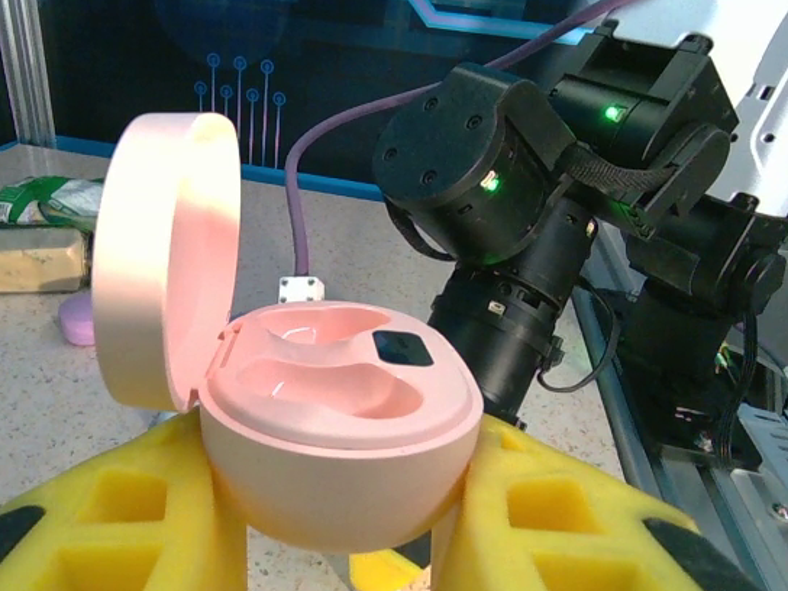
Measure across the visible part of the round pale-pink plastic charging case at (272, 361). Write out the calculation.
True size ≈ 5.5 cm
Edges: (105, 192), (432, 522)
Apparent size = √((432 − 105)² + (522 − 192)²) = 465 px
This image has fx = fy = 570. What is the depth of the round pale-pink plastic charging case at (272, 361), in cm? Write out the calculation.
Distance from the camera = focal length × true size ÷ apparent size = 570 × 5.5 ÷ 465 = 6.7 cm
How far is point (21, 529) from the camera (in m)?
0.058
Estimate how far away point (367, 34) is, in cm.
68.4
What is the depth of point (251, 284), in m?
0.502
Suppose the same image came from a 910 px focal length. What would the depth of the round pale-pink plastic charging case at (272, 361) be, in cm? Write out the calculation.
Distance from the camera = focal length × true size ÷ apparent size = 910 × 5.5 ÷ 465 = 10.8 cm
